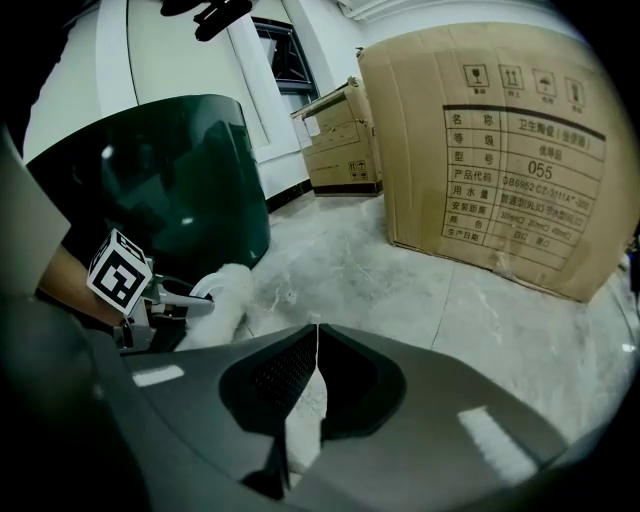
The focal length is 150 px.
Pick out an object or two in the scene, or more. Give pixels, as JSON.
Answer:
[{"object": "dark green bathtub", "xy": [171, 179]}, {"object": "big cardboard box", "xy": [500, 149]}]

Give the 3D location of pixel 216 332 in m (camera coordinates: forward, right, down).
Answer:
(0.220, -0.178, 0.138)

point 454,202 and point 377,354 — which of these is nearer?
point 377,354

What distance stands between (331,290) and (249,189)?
0.380 meters

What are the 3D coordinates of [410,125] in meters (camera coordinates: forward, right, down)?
(0.181, 0.152, -0.211)

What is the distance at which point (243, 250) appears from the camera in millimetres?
448

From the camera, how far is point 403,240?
34.4 cm

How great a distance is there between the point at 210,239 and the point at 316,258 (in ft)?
0.981

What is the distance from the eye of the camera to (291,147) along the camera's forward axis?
0.945 m

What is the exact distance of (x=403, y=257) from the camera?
0.335 meters

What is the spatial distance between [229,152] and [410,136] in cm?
42.4

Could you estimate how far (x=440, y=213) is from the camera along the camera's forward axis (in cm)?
23.9

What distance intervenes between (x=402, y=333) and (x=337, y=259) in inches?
9.47

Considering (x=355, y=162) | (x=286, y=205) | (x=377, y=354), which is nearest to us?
(x=377, y=354)

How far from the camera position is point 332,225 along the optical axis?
0.570 meters

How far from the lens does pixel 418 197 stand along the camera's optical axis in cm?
25.4

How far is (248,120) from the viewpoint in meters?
0.833

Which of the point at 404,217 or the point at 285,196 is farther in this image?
the point at 285,196
